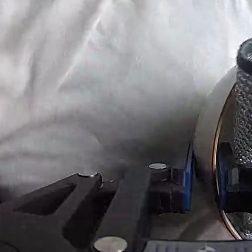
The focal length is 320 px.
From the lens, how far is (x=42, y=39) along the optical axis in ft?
0.517

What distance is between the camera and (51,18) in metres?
0.157

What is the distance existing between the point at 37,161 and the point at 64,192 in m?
0.081

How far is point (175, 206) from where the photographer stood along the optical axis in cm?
10.6

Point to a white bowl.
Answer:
[208, 113]

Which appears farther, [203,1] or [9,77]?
[203,1]

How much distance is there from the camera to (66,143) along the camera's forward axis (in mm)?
169

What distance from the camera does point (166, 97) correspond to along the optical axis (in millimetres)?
183

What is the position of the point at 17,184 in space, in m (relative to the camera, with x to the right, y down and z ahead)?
(-0.060, 0.033, 0.166)

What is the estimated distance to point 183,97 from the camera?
0.186 meters

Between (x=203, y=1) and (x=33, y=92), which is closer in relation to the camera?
(x=33, y=92)

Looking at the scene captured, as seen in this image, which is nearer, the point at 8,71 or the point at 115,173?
the point at 8,71

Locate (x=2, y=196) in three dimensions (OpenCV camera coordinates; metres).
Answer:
(-0.070, 0.040, 0.167)

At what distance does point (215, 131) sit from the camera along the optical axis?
13.5 cm

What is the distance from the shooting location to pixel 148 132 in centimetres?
18.1

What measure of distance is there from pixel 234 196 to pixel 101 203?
0.043 meters

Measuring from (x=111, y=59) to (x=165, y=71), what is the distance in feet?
0.107

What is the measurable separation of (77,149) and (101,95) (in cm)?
3.2
